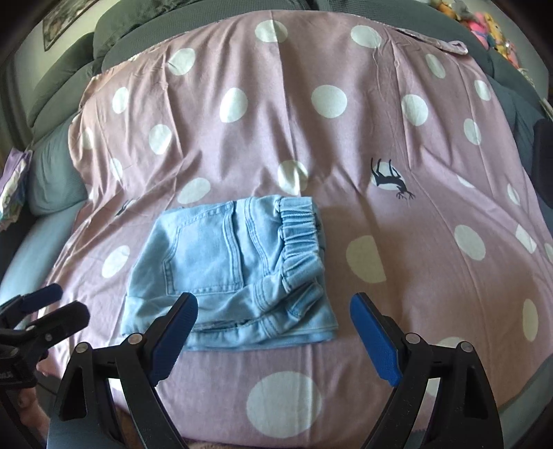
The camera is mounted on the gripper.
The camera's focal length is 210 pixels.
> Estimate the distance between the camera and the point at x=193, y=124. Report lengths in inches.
15.0 in.
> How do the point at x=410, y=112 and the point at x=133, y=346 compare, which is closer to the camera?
The point at x=133, y=346.
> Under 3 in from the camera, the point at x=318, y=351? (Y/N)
N.
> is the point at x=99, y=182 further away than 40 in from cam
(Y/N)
N.
